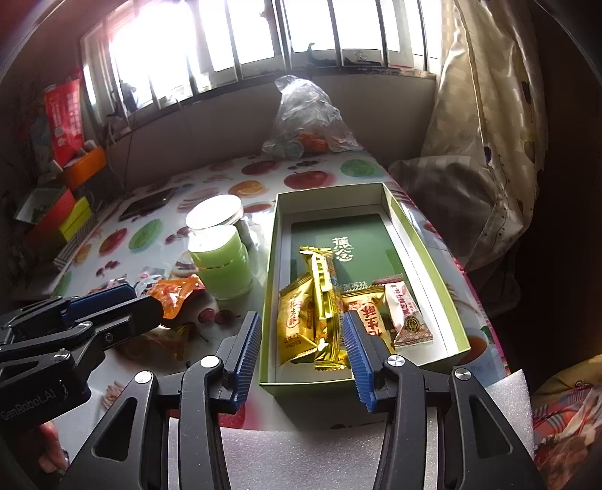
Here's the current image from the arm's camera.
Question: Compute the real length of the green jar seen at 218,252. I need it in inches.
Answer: Roughly 3.0 in.

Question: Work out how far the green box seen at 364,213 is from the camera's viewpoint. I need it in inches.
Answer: Maybe 11.9 in.

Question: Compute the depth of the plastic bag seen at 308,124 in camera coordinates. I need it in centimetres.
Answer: Depth: 44.4 cm.

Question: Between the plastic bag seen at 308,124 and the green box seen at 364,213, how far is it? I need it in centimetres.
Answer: 27.5 cm

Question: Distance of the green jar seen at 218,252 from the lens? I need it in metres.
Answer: Maybe 0.196 m.

